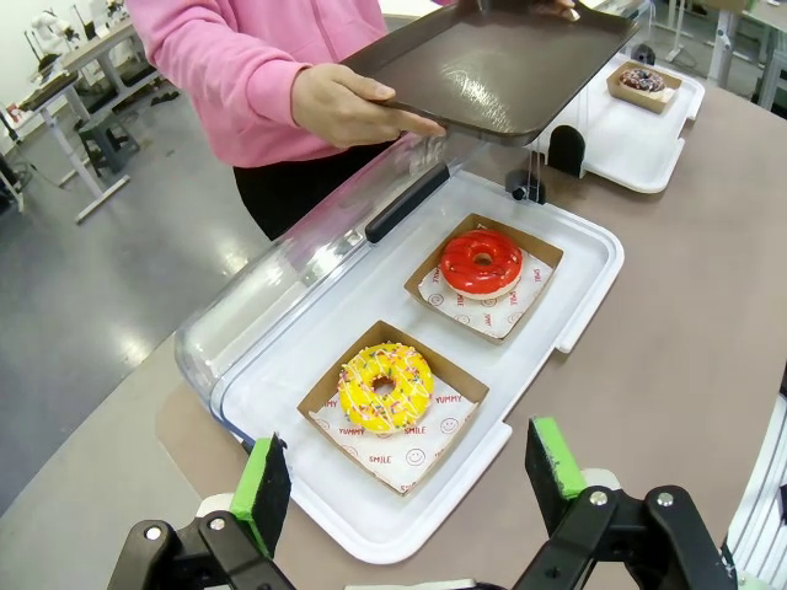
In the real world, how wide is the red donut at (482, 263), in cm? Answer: My estimate is 9.3 cm.
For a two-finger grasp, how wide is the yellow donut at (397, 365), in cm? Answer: Maybe 9.1 cm.
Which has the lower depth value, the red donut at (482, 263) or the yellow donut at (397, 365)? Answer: I'd say the yellow donut.
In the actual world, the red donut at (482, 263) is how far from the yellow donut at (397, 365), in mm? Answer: About 160 mm apart.
